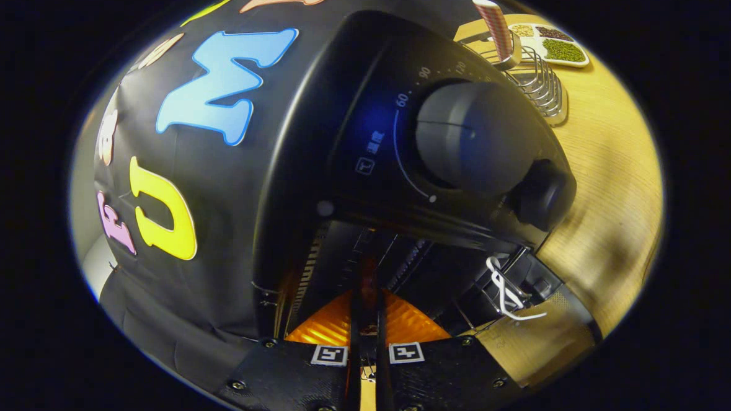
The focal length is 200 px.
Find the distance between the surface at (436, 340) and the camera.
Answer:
Approx. 0.069 metres.
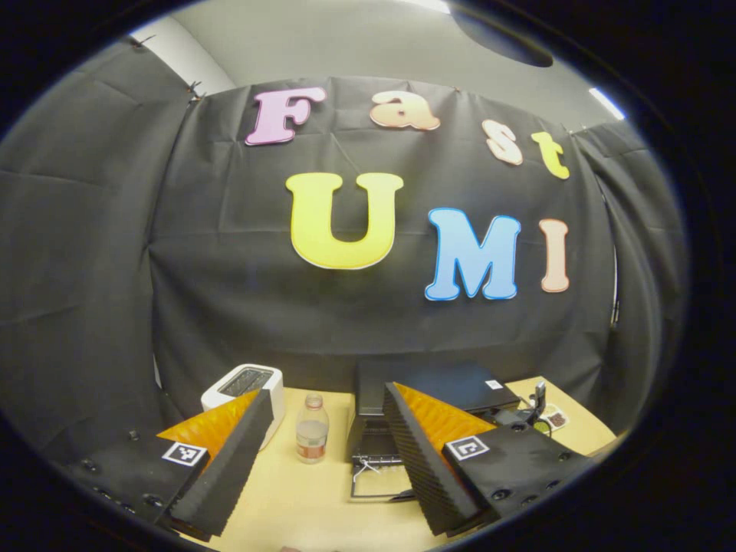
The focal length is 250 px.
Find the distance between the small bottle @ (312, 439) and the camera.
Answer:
Approx. 0.365 metres.
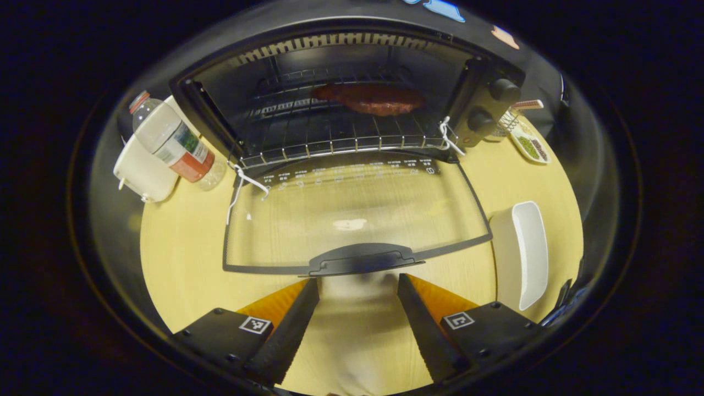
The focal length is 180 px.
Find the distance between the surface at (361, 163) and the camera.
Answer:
Approx. 0.216 metres.
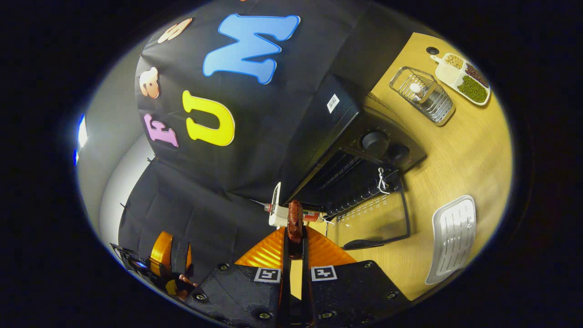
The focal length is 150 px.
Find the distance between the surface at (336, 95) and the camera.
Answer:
Approx. 0.216 metres.
